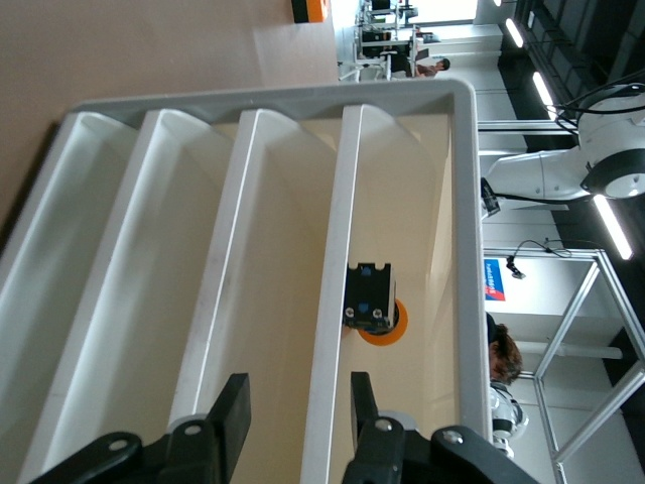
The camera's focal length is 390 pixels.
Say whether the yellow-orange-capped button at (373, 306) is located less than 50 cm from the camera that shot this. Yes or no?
yes
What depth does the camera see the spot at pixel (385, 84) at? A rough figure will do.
23 cm
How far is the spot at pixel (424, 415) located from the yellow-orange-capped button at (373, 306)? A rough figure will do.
15 cm
